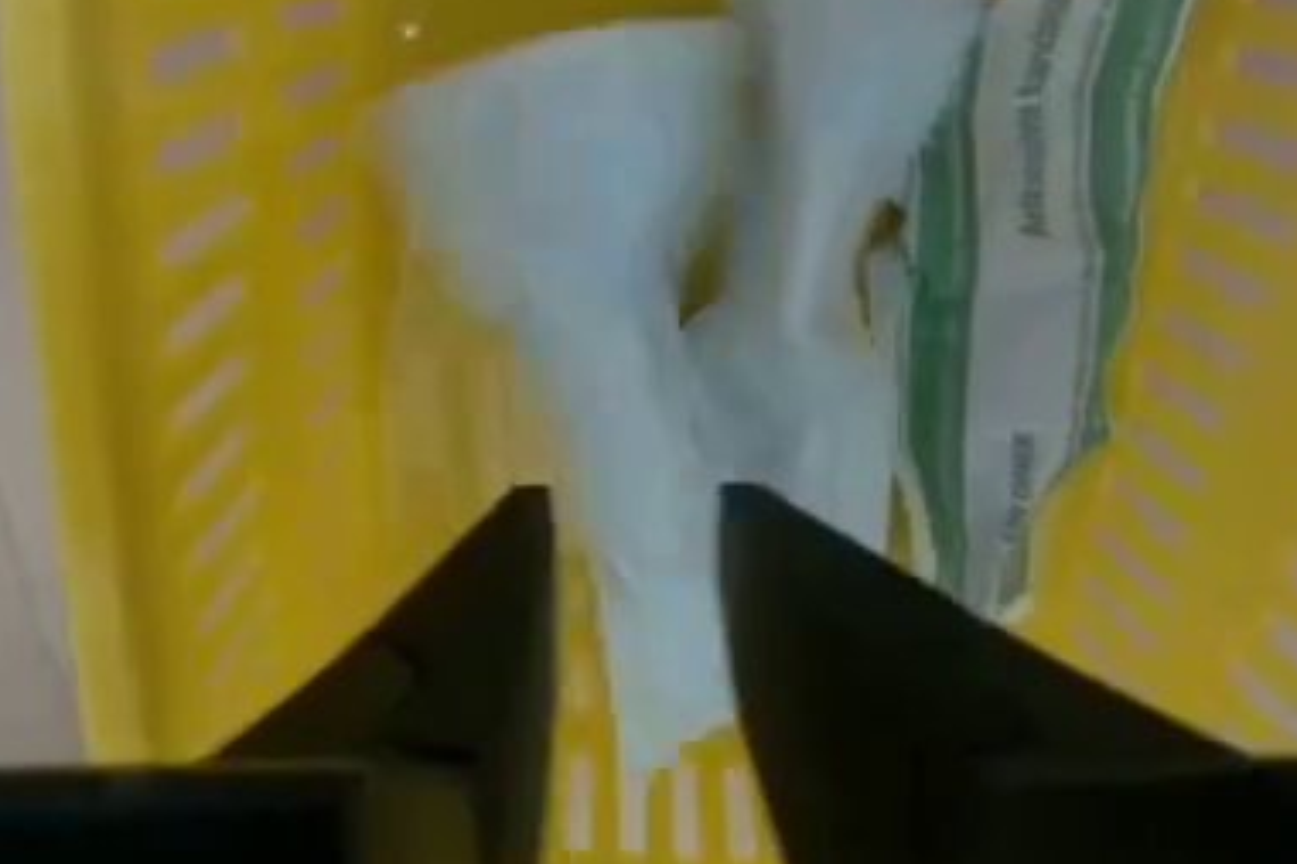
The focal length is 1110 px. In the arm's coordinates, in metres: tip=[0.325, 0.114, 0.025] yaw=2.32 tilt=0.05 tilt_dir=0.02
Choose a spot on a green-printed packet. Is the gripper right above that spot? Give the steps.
Green-printed packet: pixel (1025, 268)
Where the gripper would land: (625, 515)
Offset right in the picture ~ 0.041 m
Offset up in the picture ~ 0.022 m
Picture right, in the arm's axes = (cos(yaw), sin(yaw)) = (cos(2.32), sin(2.32)) = (-0.681, 0.732)
Picture up, in the arm's axes = (-sin(yaw), cos(yaw)) = (-0.732, -0.681)
Move = offset right * picture right + offset up * picture up = 0.041 * (-0.681, 0.732) + 0.022 * (-0.732, -0.681) = (-0.044, 0.015) m
New position = tip + move = (0.325, 0.114) + (-0.044, 0.015) = (0.281, 0.129) m
Length of the move = sqrt((-0.044)**2 + 0.015**2) = 0.046 m
Lined up (within 0.02 m)? 0.046 >= 0.02, so no
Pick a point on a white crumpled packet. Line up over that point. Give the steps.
White crumpled packet: pixel (602, 254)
Where the gripper would land: (625, 515)
Offset right in the picture ~ -0.003 m
Offset up in the picture ~ 0.026 m
Picture right, in the arm's axes = (cos(yaw), sin(yaw)) = (cos(2.32), sin(2.32)) = (-0.681, 0.732)
Picture up, in the arm's axes = (-sin(yaw), cos(yaw)) = (-0.732, -0.681)
Move = offset right * picture right + offset up * picture up = -0.003 * (-0.681, 0.732) + 0.026 * (-0.732, -0.681) = (-0.017, -0.020) m
New position = tip + move = (0.325, 0.114) + (-0.017, -0.020) = (0.308, 0.094) m
Length of the move = sqrt((-0.017)**2 + (-0.020)**2) = 0.026 m
Lined up to begin with (within 0.02 m)? 0.026 >= 0.02, so no
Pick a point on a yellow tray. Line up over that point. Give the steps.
Yellow tray: pixel (76, 216)
Where the gripper would land: (625, 515)
Offset right in the picture ~ -0.037 m
Offset up in the picture ~ 0.039 m
Picture right, in the arm's axes = (cos(yaw), sin(yaw)) = (cos(2.32), sin(2.32)) = (-0.681, 0.732)
Picture up, in the arm's axes = (-sin(yaw), cos(yaw)) = (-0.732, -0.681)
Move = offset right * picture right + offset up * picture up = -0.037 * (-0.681, 0.732) + 0.039 * (-0.732, -0.681) = (-0.003, -0.054) m
New position = tip + move = (0.325, 0.114) + (-0.003, -0.054) = (0.322, 0.060) m
Length of the move = sqrt((-0.003)**2 + (-0.054)**2) = 0.054 m
Lined up to begin with (within 0.02 m)? 0.054 >= 0.02, so no
